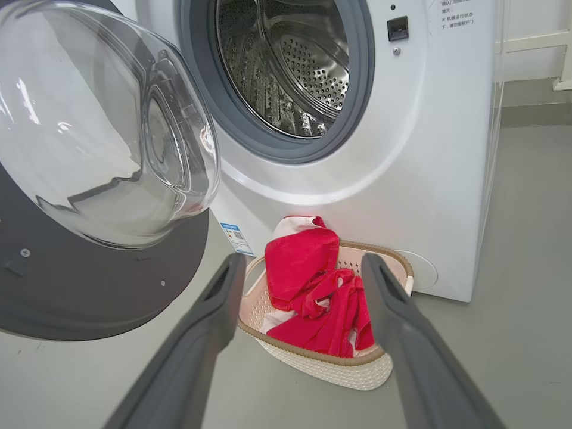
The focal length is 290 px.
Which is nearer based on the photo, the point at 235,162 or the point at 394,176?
the point at 394,176

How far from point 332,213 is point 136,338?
1.940 feet

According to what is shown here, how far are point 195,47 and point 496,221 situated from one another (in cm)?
71.6

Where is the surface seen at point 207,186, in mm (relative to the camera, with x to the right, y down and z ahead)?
(-110, -39, 411)

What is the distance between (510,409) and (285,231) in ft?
1.448

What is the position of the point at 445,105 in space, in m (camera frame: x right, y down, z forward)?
(0.182, -0.125, 0.324)

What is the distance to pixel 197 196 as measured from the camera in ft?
1.302

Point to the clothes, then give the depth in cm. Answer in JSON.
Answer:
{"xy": [305, 286], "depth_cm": 53.8}

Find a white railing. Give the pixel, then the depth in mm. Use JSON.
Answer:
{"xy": [569, 47], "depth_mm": 793}

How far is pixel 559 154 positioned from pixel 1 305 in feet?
3.711

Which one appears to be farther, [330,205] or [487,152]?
[330,205]

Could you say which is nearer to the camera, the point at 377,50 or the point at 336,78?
the point at 377,50

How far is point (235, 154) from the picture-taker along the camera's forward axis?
23.25 inches

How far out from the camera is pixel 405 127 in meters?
0.376

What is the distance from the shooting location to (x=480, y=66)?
0.285 m

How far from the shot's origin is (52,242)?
26.8cm

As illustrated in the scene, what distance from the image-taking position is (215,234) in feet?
3.258

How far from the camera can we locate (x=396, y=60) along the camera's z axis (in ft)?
1.104

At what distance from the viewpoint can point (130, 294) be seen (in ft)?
1.110
